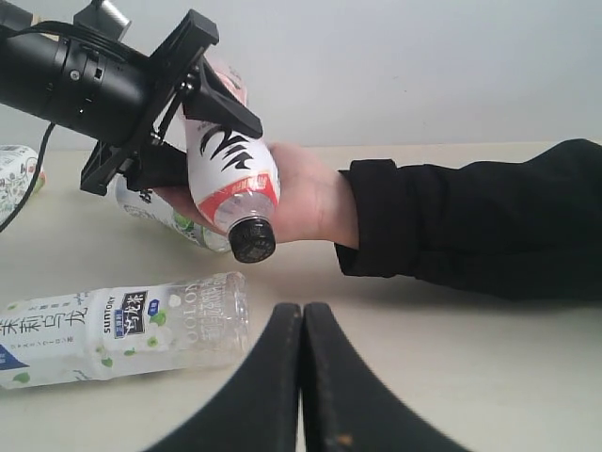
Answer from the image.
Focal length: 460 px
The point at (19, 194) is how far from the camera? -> 0.570 m.
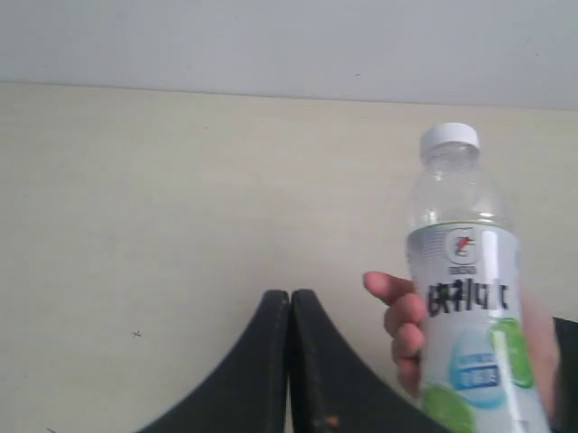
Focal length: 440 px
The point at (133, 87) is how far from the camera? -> 0.721 m.
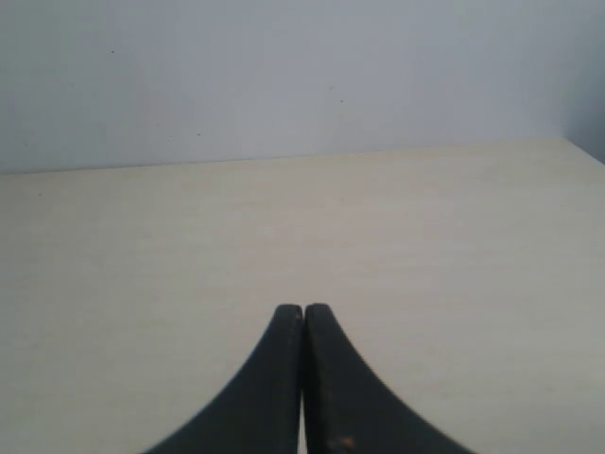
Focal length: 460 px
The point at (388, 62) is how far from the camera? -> 0.629 m.
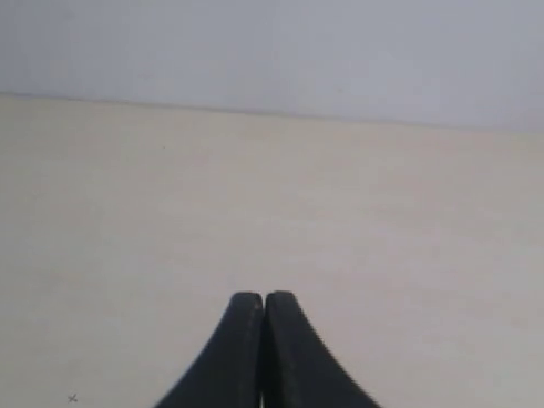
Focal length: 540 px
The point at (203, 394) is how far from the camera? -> 0.078 m.
